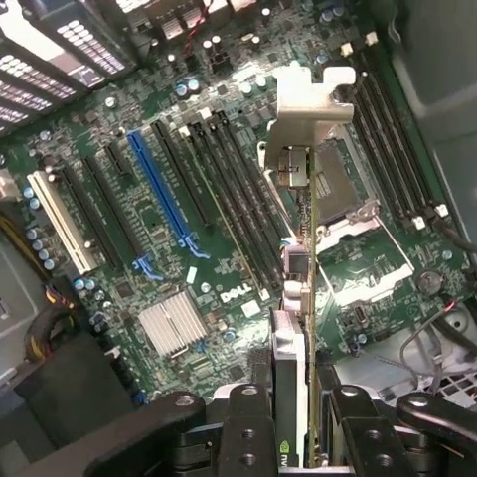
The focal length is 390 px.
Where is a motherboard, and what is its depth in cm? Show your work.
Location: (153, 204)
Endpoints: (54, 274), (421, 136)
Apparent size = √((421 − 54)² + (274 − 136)²) = 392 px
True size ≈ 32.0 cm
Depth = focal length × true size ÷ apparent size = 390 × 32.0 ÷ 392 = 31.8 cm
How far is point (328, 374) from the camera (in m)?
0.131
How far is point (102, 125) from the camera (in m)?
0.306
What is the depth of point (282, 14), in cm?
30.0
